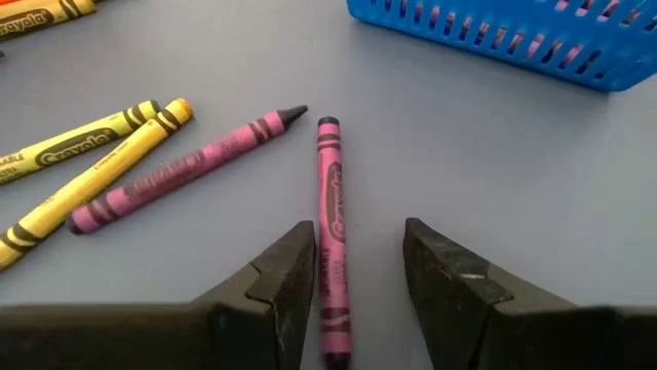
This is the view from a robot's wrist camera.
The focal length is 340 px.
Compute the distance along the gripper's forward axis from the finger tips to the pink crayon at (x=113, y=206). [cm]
0.8 centimeters

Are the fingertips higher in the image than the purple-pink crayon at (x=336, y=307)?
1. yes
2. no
1.

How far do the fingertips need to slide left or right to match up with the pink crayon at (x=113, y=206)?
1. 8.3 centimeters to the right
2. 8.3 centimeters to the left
2.

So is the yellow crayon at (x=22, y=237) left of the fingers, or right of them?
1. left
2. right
1.

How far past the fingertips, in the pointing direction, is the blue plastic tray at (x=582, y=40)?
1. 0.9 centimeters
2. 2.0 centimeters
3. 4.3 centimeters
3.

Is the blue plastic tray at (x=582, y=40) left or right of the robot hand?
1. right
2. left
1.

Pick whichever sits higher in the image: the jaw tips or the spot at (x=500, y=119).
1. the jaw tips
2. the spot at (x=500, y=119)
2.

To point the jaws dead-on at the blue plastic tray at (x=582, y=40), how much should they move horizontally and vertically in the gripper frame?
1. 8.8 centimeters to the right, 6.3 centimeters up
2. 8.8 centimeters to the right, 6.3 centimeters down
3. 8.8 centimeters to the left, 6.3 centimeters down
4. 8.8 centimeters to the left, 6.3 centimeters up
1.

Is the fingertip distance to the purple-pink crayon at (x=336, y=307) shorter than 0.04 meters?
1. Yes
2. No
1.

